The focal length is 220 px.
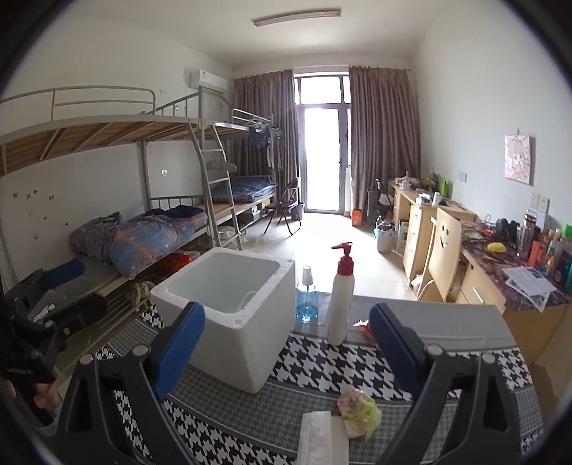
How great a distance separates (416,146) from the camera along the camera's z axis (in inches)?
111.88

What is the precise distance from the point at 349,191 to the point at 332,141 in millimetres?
930

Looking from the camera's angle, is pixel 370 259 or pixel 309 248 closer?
pixel 370 259

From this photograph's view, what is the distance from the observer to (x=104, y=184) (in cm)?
163.8

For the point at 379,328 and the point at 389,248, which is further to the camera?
the point at 389,248

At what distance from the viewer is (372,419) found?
19.9 cm

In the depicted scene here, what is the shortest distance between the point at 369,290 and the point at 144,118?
7.344 feet

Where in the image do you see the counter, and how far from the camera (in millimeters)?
(447,318), 388 millimeters

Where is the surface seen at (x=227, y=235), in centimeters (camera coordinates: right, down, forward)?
(-65.0, -8.7, 236.9)

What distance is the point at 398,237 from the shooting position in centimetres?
227.1

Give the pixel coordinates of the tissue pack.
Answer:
(322, 438)

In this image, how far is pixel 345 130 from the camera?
3.291 metres

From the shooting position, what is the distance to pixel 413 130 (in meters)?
2.757

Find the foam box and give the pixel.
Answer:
(229, 308)

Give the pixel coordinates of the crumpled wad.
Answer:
(359,411)

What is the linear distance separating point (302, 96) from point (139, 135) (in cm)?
284.4

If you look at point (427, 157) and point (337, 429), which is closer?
point (337, 429)

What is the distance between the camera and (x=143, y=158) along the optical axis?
6.752ft

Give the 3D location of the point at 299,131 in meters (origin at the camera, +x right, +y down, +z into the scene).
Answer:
(0.226, -1.950, 3.441)

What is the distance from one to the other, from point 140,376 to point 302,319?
1.379ft

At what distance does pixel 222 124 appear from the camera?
2015 mm
